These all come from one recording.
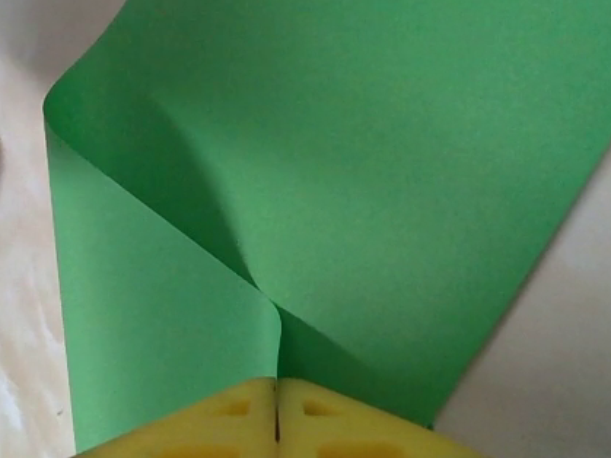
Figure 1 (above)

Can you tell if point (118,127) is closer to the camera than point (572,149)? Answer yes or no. No
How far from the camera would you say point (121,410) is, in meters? 0.115 metres
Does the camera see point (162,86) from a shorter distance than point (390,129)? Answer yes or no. No
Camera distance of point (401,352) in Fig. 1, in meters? 0.088 metres
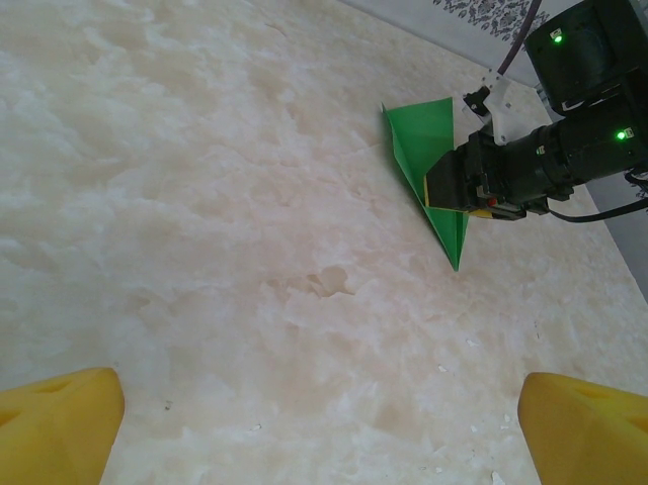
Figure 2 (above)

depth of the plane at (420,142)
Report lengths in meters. 0.426 metres
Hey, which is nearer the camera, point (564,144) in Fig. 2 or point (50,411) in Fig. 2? Point (50,411) in Fig. 2
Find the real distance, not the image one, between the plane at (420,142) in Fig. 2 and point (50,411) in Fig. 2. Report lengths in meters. 0.414 metres
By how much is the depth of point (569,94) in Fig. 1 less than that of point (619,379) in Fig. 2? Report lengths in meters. 0.409 metres
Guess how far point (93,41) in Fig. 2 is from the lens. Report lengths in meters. 0.323 metres
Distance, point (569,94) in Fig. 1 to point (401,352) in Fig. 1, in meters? 0.043 metres
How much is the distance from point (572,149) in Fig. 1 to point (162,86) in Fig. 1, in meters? 0.077 metres
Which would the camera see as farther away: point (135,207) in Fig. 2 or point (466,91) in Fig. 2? Point (466,91) in Fig. 2
